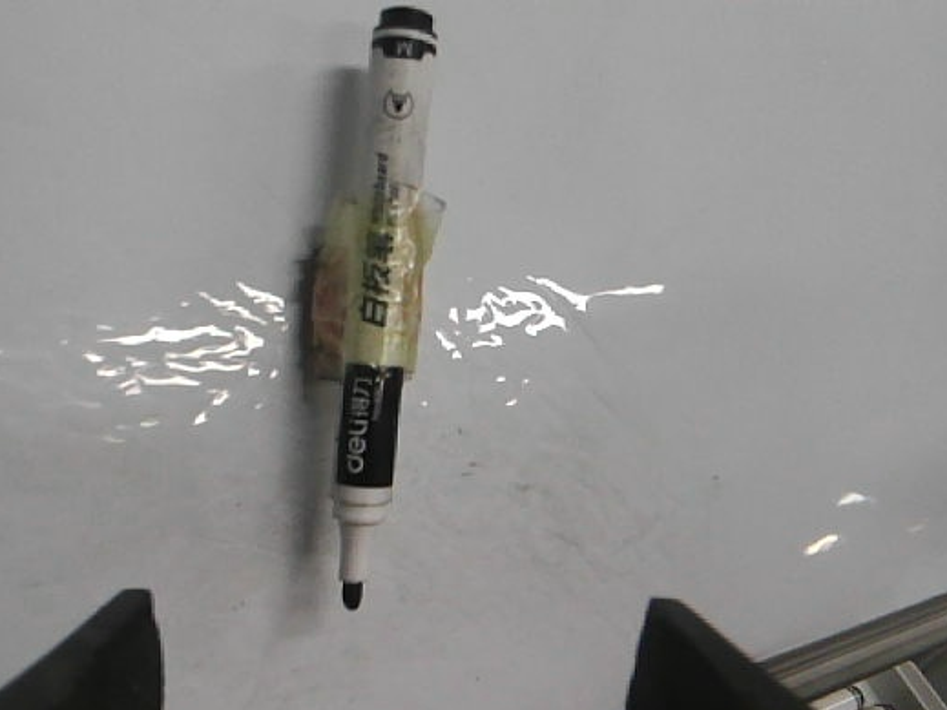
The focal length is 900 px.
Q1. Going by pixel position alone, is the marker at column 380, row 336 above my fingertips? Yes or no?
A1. Yes

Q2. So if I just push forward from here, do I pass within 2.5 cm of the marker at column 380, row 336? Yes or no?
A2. Yes

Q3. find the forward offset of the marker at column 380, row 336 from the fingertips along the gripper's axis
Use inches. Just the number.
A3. 3.9

